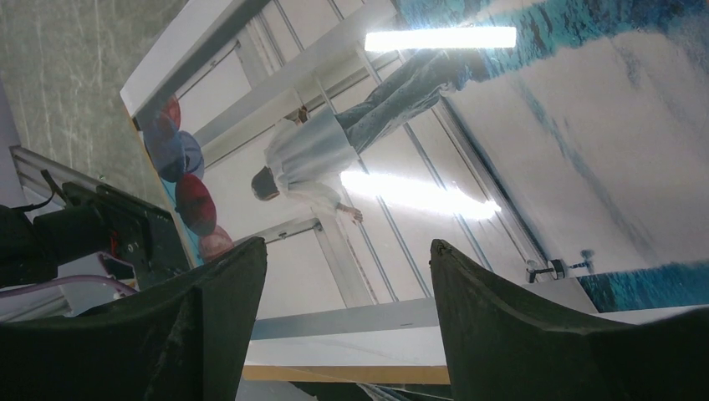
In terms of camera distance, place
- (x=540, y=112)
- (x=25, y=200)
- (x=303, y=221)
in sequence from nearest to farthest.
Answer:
(x=540, y=112), (x=303, y=221), (x=25, y=200)

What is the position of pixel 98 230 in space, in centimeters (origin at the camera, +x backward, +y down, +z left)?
(-43.1, 3.8, 31.6)

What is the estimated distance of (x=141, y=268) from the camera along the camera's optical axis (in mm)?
434

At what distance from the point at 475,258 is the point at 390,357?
0.10 meters

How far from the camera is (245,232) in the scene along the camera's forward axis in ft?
1.00

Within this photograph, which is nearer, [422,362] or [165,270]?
[422,362]

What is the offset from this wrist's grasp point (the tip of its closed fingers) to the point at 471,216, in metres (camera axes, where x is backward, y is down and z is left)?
(-0.044, -0.009, -0.064)

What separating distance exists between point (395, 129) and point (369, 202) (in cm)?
4.9

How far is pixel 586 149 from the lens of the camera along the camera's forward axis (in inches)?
6.16

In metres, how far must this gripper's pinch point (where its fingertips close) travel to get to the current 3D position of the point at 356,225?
0.09

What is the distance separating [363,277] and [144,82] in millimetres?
266

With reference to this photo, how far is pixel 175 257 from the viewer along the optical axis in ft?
1.28

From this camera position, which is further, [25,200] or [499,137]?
[25,200]

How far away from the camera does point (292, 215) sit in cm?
26.8

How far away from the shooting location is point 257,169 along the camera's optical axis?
275mm

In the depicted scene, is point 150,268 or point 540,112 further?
point 150,268

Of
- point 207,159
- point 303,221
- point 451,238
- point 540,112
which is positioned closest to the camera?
point 540,112

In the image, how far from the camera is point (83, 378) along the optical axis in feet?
0.18

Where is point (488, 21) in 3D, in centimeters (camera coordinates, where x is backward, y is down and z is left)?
(-16.3, -8.0, -5.8)

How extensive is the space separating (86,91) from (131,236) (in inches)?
6.68

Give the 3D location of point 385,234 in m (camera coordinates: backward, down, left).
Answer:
(-0.227, 0.022, -0.015)

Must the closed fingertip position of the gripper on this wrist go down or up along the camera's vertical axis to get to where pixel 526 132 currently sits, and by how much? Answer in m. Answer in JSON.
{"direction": "up", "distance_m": 0.050}

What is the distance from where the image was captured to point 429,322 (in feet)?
0.74

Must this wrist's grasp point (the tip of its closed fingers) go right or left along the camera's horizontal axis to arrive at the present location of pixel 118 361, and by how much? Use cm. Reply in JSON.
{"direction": "left", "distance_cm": 3.4}

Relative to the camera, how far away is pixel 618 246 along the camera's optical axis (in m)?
0.16

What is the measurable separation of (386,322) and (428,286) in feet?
0.15
